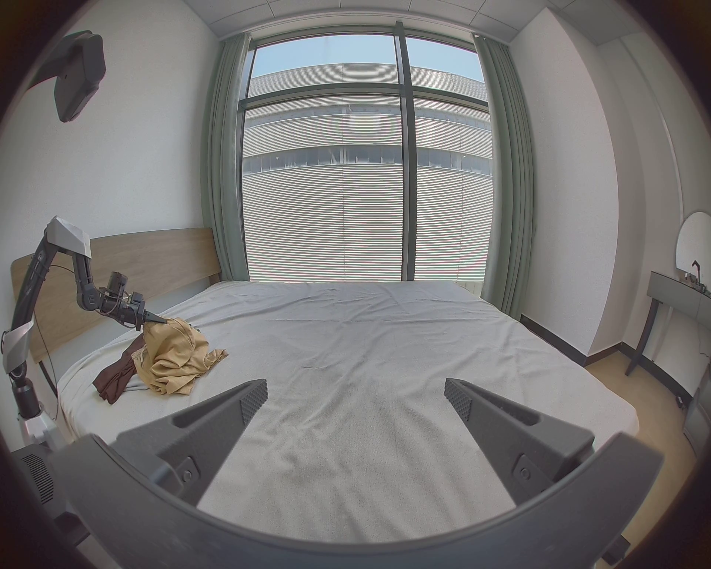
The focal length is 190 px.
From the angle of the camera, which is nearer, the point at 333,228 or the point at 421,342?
the point at 421,342

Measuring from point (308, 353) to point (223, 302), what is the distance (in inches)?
30.17

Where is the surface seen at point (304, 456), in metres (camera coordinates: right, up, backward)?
(-0.093, -0.318, -0.276)

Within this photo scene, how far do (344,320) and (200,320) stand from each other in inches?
28.40

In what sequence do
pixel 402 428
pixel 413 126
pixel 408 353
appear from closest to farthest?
pixel 402 428
pixel 408 353
pixel 413 126

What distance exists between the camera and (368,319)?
827mm

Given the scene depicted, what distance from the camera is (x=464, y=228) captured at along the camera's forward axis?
4.598ft

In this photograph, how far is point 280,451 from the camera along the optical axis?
0.281 metres

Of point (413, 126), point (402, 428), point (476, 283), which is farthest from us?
point (476, 283)

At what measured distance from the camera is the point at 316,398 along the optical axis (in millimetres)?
420

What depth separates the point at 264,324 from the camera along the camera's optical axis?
784mm

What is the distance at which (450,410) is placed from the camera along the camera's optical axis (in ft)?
1.159

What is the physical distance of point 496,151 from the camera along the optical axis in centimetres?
111.1

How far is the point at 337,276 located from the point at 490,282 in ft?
4.182

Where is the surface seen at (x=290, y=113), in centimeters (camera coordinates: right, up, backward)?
(-55.9, 147.5, -126.0)

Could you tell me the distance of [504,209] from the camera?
1204mm

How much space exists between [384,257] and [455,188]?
81.5 centimetres

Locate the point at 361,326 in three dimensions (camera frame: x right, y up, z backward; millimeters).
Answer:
(27, -169, -779)

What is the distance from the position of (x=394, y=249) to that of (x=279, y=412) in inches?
55.91

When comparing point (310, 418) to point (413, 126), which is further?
point (413, 126)

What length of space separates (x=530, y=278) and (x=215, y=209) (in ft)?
8.723

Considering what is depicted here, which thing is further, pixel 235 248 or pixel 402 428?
pixel 235 248

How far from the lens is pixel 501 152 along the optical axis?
109.2 cm
